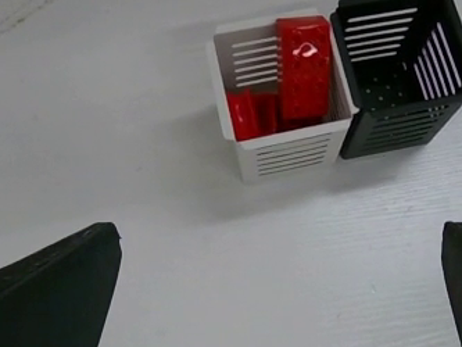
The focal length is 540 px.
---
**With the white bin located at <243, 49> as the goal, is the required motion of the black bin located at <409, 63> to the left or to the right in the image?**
Left.

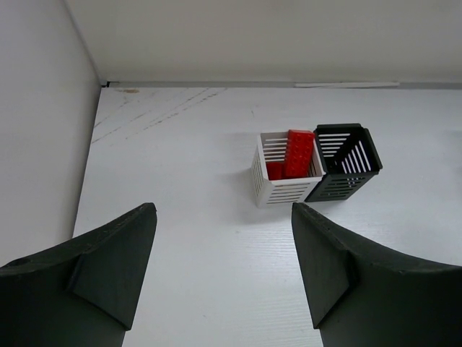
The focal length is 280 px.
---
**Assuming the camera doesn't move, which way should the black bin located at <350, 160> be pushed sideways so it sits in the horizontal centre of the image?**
Left.

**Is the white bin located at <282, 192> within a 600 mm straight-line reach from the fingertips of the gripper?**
Yes.

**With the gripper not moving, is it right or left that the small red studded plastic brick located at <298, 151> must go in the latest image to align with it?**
Left.

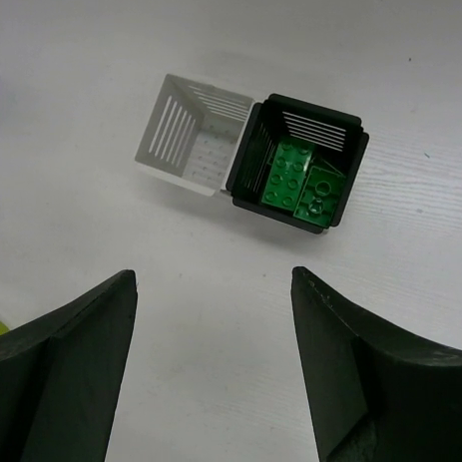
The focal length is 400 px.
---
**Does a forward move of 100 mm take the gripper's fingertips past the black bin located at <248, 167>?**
No.

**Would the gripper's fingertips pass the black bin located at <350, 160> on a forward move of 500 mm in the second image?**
Yes.

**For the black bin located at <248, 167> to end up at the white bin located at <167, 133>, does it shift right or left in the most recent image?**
Left.

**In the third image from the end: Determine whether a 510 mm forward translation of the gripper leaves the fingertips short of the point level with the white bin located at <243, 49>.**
No.

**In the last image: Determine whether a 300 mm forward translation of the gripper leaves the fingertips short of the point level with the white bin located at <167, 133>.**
No.

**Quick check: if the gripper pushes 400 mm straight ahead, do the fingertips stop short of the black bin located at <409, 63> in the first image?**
No.

